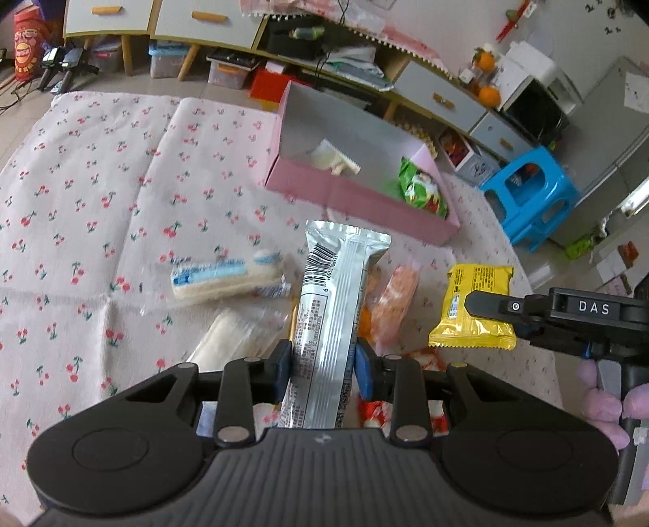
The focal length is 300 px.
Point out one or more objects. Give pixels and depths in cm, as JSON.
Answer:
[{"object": "long silver packet", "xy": [333, 324], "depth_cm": 13.0}, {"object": "pink box", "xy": [365, 203], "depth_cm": 32.3}, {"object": "cherry-print cloth", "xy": [81, 227], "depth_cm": 19.6}]

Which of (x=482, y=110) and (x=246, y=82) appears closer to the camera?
(x=246, y=82)

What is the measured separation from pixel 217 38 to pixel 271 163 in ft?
2.911

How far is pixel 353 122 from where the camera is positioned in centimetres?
43.0

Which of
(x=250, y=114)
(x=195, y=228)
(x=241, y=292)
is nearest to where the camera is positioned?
(x=241, y=292)

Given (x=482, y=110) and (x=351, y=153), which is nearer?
(x=351, y=153)

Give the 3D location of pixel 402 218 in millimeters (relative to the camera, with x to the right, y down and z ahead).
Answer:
(95, -67, 343)

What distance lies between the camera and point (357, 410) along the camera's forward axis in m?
0.221

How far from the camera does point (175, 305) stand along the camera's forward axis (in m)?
0.206

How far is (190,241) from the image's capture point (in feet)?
0.777

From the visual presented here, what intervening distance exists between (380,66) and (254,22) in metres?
0.553

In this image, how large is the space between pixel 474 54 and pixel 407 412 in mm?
1593

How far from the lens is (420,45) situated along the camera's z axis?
87.3cm

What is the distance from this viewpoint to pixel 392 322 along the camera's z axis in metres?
0.238

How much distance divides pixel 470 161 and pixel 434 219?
1247 millimetres

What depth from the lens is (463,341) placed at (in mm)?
194

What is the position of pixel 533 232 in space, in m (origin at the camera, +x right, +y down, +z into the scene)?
(1.037, -0.213, 1.206)

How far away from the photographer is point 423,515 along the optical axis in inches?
1.41
